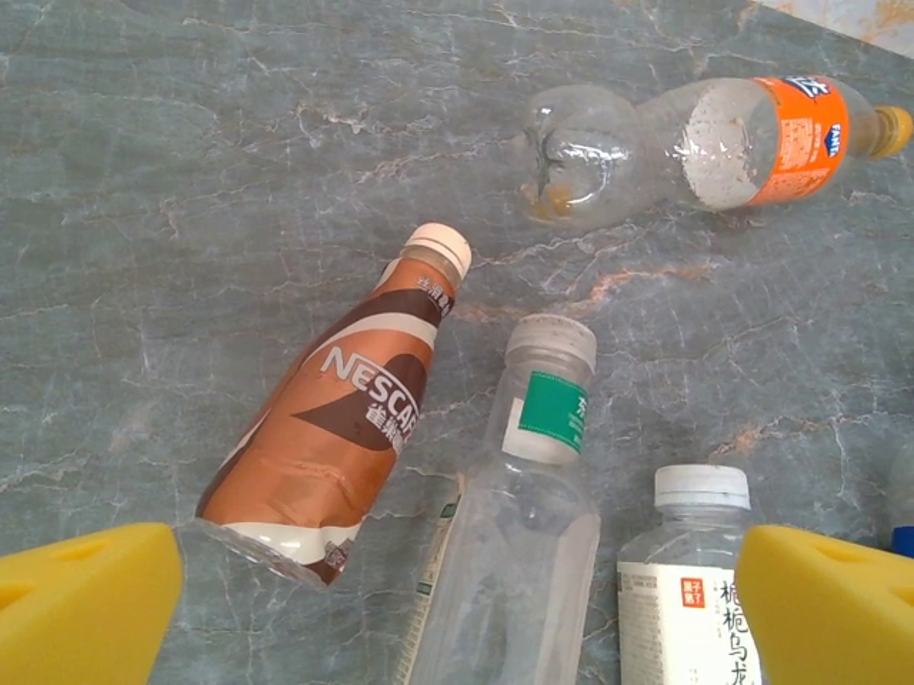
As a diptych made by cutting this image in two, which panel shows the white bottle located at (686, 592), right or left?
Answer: right
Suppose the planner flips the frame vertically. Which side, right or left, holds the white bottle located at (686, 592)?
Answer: right
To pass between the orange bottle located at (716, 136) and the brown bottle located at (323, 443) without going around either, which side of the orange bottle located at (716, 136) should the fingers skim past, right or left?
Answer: left
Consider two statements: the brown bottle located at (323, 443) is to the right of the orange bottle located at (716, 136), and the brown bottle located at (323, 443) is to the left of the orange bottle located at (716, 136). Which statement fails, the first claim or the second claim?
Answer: the first claim
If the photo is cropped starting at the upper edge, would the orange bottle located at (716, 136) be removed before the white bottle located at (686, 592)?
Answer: yes
